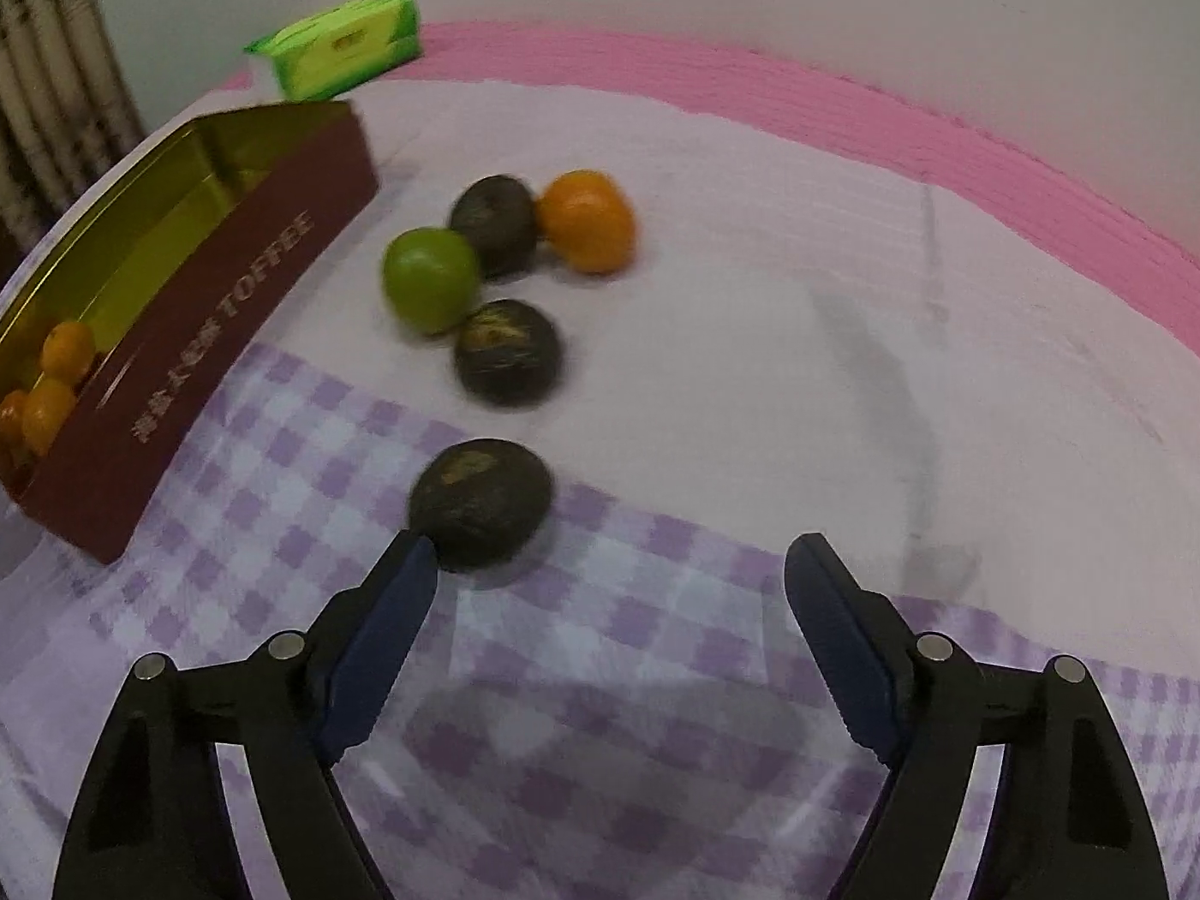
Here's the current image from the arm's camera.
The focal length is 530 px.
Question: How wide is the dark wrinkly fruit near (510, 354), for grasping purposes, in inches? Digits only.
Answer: 1.4

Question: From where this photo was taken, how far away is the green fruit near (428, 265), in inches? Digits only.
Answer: 6.6

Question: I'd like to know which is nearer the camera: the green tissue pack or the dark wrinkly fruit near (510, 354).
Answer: dark wrinkly fruit

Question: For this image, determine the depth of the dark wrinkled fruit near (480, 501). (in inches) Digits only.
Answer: 4.8

